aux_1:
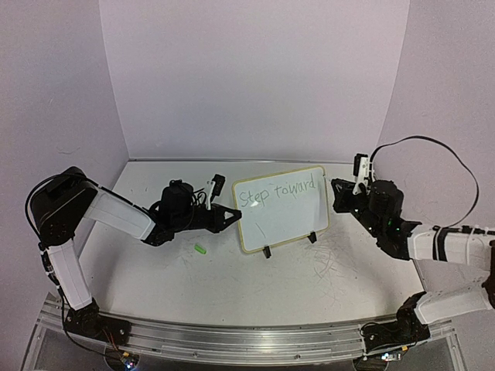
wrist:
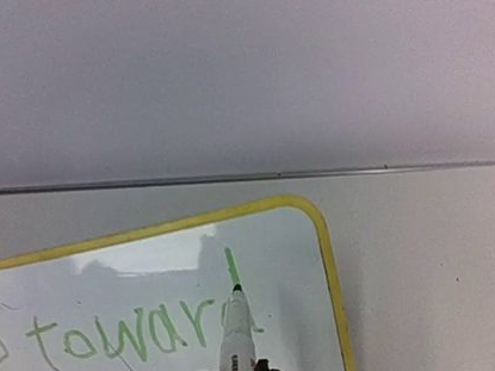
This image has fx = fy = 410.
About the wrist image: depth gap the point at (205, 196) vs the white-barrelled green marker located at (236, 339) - 45.7 cm
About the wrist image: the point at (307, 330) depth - 19.8 cm
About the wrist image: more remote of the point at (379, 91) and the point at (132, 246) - the point at (379, 91)
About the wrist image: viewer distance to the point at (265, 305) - 19.8 cm
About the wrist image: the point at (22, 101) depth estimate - 64.6 cm
